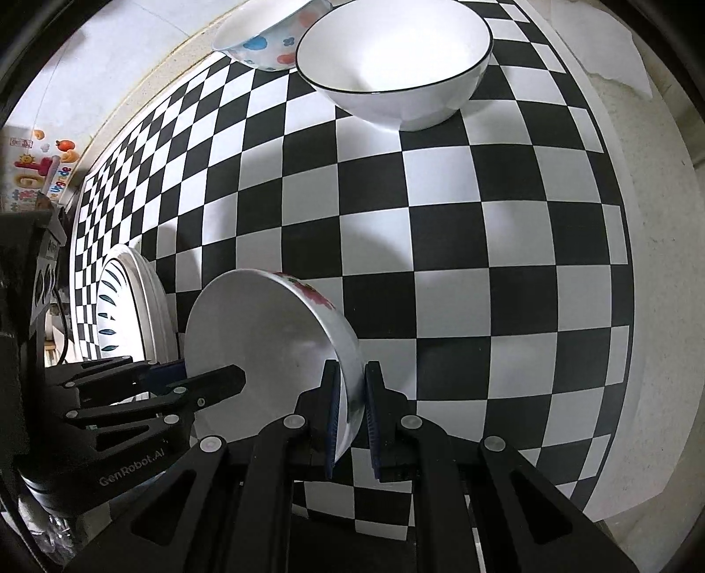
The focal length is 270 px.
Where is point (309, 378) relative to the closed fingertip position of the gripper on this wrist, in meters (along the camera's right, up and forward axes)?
(-0.026, -0.009, 0.023)

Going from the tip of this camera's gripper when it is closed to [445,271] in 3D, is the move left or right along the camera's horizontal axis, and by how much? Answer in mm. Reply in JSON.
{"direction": "right", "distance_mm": 50}

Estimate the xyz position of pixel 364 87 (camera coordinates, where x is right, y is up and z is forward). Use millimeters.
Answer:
(9, 151, 149)

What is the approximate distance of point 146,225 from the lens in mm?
244

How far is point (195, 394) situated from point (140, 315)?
10.5 cm

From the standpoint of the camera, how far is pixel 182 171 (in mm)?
219

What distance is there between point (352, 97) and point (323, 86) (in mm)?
17

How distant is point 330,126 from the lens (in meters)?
0.162

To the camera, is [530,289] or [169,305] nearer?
[530,289]

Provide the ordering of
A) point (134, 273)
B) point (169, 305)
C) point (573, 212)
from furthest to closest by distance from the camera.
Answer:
point (169, 305)
point (134, 273)
point (573, 212)

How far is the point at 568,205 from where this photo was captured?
0.376 ft

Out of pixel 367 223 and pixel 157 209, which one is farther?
pixel 157 209

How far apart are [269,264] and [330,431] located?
0.133 m

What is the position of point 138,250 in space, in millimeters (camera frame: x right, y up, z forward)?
(-262, 61, 252)

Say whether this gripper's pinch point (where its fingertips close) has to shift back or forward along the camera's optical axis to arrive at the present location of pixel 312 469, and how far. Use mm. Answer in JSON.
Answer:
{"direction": "back", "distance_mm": 69}

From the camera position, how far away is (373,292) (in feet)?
0.514

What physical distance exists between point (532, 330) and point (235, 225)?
21.4 cm

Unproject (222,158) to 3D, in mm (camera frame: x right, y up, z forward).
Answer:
(-115, 126, 198)

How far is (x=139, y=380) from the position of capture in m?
0.125

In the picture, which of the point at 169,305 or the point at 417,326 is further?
the point at 169,305

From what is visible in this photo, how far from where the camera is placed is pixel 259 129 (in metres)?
0.184

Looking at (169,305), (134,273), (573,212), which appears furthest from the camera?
(169,305)

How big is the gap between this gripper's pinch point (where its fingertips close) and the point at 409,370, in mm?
39

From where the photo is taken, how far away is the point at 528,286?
12.7 cm

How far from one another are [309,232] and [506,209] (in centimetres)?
12.2

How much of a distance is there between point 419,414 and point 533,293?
0.097 metres

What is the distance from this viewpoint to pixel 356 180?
157 millimetres
